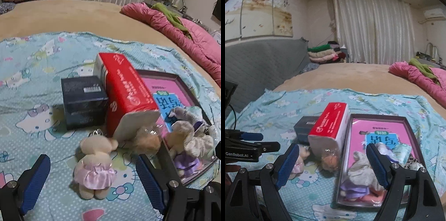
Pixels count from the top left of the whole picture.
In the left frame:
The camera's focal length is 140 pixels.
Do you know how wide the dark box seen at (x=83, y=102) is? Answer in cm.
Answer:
It's about 7.2 centimeters across.
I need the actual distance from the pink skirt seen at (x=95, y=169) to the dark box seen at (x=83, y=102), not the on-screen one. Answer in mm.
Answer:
roughly 104 millimeters
